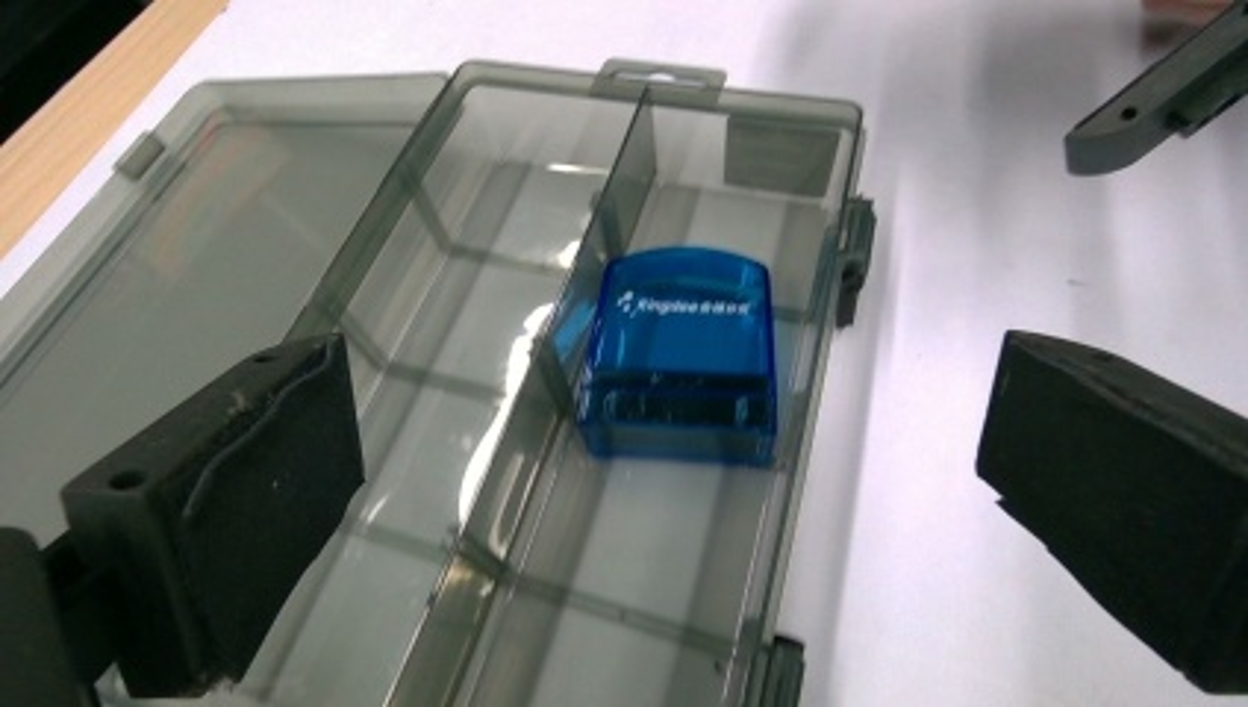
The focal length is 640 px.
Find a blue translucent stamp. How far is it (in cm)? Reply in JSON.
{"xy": [678, 375], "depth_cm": 16.5}
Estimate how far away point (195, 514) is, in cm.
6.0
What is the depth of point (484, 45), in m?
0.281
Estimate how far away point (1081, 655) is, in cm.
14.5
